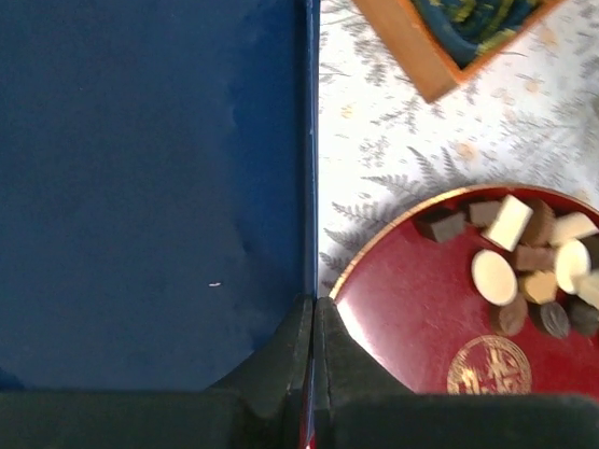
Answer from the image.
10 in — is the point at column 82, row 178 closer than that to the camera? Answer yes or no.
yes
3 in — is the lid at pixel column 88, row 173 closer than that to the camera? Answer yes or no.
no
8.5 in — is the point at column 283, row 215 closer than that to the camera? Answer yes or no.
yes
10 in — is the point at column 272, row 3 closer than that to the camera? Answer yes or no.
yes
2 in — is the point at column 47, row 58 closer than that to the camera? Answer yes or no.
no
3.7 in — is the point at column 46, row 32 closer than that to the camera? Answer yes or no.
no
